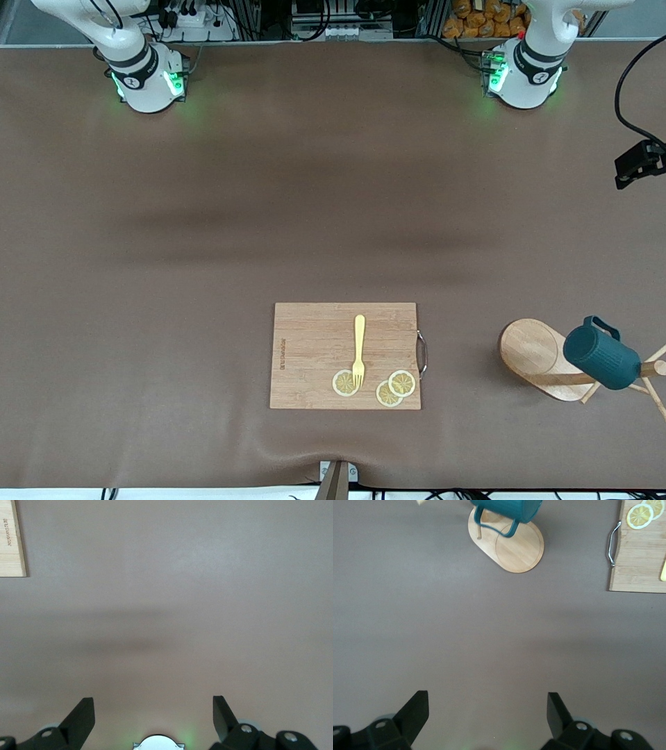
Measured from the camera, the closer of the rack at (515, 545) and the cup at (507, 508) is the cup.
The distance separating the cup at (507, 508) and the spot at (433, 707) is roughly 23.9 in.
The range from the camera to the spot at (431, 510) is 21.0 in.
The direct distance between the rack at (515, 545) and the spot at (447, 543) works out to 7.2 in.
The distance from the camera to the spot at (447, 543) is 21.6 in.
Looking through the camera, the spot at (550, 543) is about 21.2 in away.
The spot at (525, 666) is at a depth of 24.0 in.
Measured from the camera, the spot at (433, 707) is 25.6 in away.
